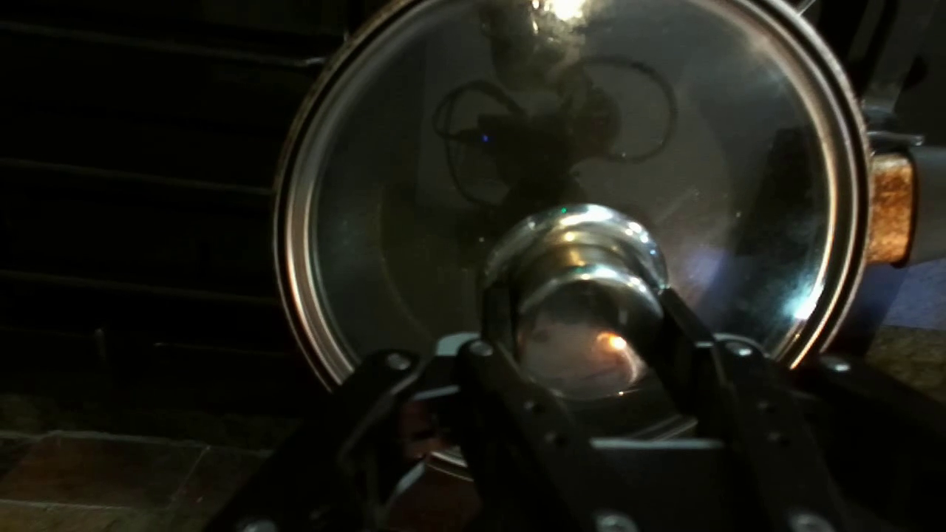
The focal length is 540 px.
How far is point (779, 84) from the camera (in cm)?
16.4
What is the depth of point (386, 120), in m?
0.172
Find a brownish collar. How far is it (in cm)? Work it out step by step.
Location: (890, 211)
Endpoints: (889, 263), (895, 153)
Apparent span = √((895 - 889)² + (263 - 153)²) = 110 px
Actual span ≈ 3.7 cm
Depth = focal length × actual span / apparent span = 540 × 3.7 / 110 = 18.2 cm
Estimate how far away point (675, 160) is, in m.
0.184
